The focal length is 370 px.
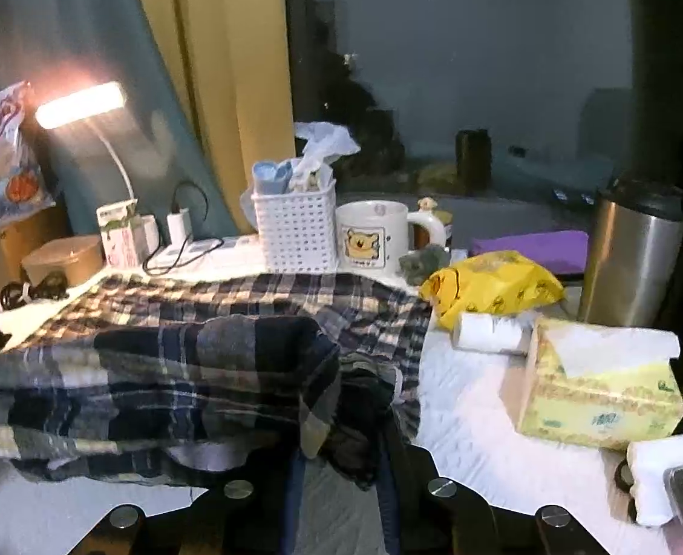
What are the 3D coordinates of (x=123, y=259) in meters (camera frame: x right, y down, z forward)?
(-0.358, -0.038, 0.545)

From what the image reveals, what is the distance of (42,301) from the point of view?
0.478m

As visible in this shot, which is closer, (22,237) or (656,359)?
(656,359)

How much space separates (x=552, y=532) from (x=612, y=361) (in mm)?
200

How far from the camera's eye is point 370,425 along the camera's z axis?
103 mm

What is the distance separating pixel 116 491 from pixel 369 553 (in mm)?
171

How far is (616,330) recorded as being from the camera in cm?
21.6

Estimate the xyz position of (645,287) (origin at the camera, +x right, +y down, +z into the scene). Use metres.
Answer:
(0.245, -0.002, 0.229)

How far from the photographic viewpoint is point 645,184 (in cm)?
22.6

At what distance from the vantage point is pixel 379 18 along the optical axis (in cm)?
51.0

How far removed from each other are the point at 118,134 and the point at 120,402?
540mm

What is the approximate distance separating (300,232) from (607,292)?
34.9 centimetres

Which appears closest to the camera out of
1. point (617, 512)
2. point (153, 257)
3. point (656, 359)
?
point (617, 512)

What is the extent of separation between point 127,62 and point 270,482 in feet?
1.886

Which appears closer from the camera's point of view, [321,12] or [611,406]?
[611,406]

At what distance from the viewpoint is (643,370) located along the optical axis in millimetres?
185

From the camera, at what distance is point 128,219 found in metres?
0.523

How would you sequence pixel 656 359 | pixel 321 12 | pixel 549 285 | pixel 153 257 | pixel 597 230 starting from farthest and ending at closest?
pixel 153 257 → pixel 321 12 → pixel 549 285 → pixel 597 230 → pixel 656 359

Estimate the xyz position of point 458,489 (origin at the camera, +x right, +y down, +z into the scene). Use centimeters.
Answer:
(2.6, 4.5, 6.9)

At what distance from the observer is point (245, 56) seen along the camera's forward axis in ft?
1.387

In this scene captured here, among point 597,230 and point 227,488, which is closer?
point 227,488

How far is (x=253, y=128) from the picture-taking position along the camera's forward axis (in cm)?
48.7

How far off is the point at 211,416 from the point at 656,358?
0.899 ft
